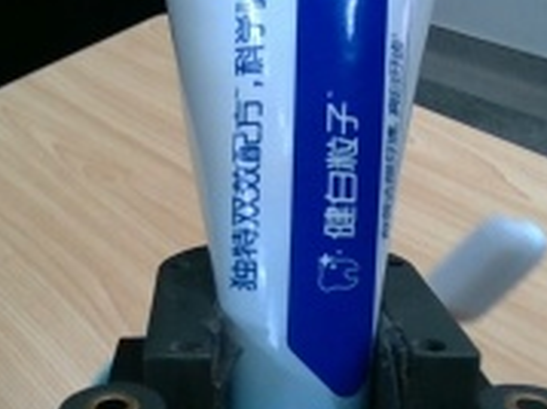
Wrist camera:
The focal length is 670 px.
At what distance from the camera does pixel 310,392 appear (inches)? Number only.
Answer: 3.2
Range to pixel 87,141 (inches)? Number only.
Answer: 18.4
Seen from the camera, which is farther off, pixel 310,273 or pixel 429,239?
Answer: pixel 429,239
